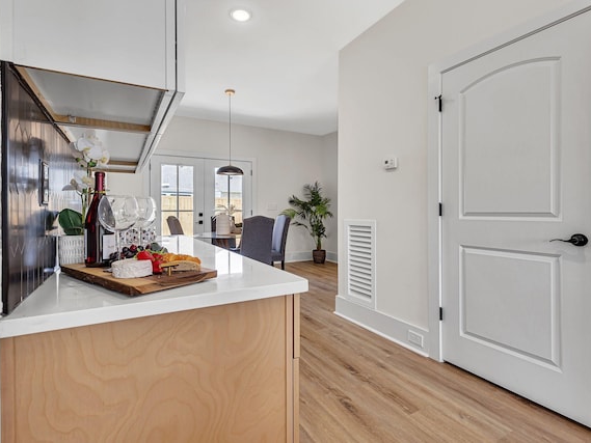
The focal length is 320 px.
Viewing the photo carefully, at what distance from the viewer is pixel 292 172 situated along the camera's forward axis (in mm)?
6492

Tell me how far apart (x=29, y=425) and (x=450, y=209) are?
218 centimetres

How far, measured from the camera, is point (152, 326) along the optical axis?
2.43 ft

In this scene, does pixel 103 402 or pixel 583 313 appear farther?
pixel 583 313

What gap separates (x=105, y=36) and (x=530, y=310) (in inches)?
84.6

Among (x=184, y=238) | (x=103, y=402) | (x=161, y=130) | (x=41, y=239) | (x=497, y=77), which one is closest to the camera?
(x=103, y=402)

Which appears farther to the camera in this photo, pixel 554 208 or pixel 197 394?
pixel 554 208

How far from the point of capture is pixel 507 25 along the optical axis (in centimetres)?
178

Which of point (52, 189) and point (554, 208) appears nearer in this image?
point (52, 189)

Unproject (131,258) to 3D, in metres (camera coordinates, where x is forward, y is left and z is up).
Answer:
(0.95, 0.49, -0.11)

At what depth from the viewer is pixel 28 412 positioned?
64 centimetres

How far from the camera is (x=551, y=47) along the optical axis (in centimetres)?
159

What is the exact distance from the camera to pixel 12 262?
25.8 inches

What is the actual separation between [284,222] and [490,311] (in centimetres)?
283

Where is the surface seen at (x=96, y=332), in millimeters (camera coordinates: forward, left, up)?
(690, 433, -241)

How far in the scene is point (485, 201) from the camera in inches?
74.5

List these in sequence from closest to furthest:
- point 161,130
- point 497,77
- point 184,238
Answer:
point 161,130
point 497,77
point 184,238

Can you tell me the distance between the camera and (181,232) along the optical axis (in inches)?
168

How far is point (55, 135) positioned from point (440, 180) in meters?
2.10

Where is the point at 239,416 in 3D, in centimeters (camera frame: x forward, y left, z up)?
(85, 15, -52)

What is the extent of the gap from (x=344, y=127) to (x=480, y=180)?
59.4 inches

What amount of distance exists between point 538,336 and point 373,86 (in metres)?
2.14

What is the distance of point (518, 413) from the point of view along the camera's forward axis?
160cm
